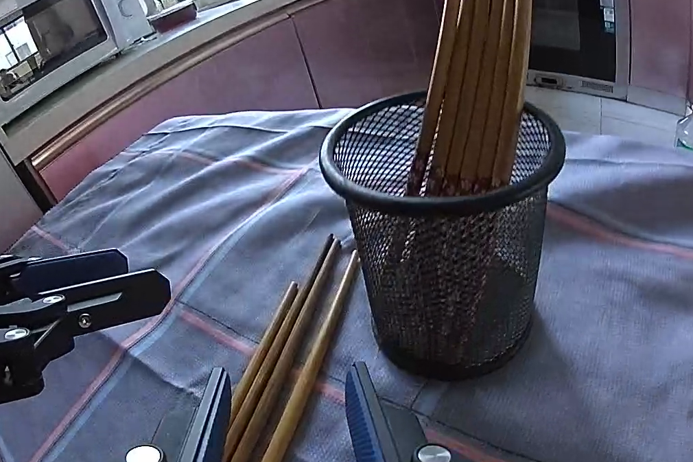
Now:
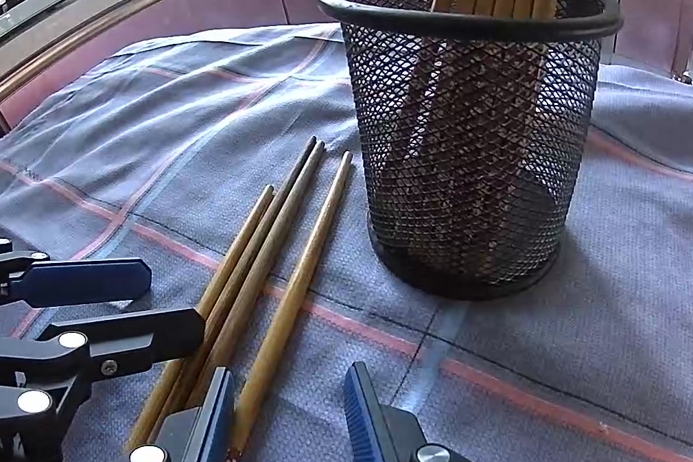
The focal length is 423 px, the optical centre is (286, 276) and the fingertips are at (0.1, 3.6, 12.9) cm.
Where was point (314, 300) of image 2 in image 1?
[326, 381]
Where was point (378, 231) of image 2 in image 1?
[378, 325]
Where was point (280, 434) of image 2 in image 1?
out of view
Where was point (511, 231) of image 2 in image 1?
[480, 327]
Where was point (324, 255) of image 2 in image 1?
[334, 344]
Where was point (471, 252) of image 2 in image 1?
[447, 346]
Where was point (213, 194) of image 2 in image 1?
[246, 287]
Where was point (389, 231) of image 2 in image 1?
[386, 326]
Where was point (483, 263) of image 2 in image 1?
[457, 354]
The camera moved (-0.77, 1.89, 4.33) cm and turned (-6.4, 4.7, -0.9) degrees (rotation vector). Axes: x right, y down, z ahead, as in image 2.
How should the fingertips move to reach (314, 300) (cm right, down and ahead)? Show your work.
Match in image 1: (326, 381)
Lens distortion: too large to triangulate
Depth ≈ 15.3 cm
Right of the camera = (x − centre x) × depth ÷ focal length = (314 − 286) × 15.3 ÷ 423 = 1.0 cm
Down from the camera = (y − centre y) × depth ÷ focal length = (300 − 276) × 15.3 ÷ 423 = 0.9 cm
From the fingertips = (right, down, depth) − fingertips = (1.0, 0.9, 15.3) − (0.1, 3.6, 12.9) = (0.9, -2.7, 2.4) cm
If I closed now, would that point be between the fingertips? no
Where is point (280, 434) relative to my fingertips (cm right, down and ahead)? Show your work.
Match in image 1: out of view, so can't triangulate
Depth ≈ 12.4 cm
Right of the camera ≈ -0.2 cm
Down from the camera ≈ 4.9 cm
From the fingertips = (right, down, depth) − fingertips = (-0.2, 4.9, 12.4) − (0.1, 3.6, 12.9) = (-0.3, 1.3, -0.5) cm
If I closed now, would that point be between the fingertips? maybe
